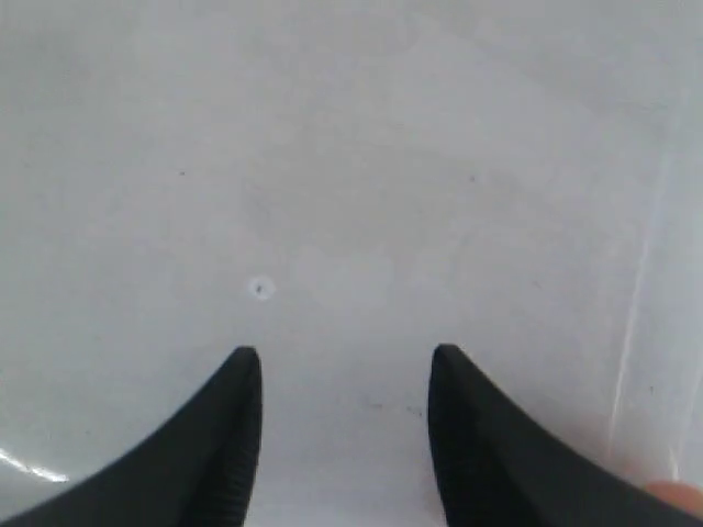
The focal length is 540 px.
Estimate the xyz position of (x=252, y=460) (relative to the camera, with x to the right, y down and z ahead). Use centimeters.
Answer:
(-1.9, 4.3, 10.5)

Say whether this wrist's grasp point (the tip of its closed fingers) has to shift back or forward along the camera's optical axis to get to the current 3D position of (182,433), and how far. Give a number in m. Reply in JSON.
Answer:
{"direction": "back", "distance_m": 0.036}

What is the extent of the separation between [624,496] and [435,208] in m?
0.11

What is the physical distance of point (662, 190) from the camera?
16.3 cm

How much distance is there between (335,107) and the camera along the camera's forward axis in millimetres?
154

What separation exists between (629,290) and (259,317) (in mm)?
118

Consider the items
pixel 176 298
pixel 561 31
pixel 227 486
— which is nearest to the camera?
pixel 227 486

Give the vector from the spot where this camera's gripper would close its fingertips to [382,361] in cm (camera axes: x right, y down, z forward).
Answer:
(1.2, 0.9, 6.1)

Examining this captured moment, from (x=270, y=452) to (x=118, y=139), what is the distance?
0.383 ft

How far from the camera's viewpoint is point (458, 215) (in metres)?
0.17

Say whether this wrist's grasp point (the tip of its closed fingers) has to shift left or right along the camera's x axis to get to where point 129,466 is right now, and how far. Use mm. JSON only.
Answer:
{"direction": "left", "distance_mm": 30}

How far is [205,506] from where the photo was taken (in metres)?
0.07

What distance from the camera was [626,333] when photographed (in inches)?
7.01

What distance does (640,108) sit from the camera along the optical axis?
15.4 centimetres

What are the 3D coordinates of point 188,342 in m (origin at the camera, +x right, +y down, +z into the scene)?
(-0.053, 0.033, 0.179)

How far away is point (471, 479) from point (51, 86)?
5.76 inches

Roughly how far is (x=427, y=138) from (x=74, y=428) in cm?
15.4

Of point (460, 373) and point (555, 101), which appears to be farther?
point (555, 101)

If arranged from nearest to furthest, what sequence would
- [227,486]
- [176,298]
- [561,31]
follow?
[227,486]
[561,31]
[176,298]

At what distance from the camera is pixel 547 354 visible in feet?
0.59

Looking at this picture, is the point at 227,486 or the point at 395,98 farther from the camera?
the point at 395,98

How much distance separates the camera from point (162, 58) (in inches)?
5.90

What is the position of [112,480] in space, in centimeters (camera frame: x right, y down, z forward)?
(-3.1, 3.1, 7.2)

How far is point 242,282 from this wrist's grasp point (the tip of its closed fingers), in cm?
6.4

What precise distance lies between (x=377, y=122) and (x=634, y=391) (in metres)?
0.13

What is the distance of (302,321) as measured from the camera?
176 mm

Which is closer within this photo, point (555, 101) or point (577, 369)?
point (555, 101)
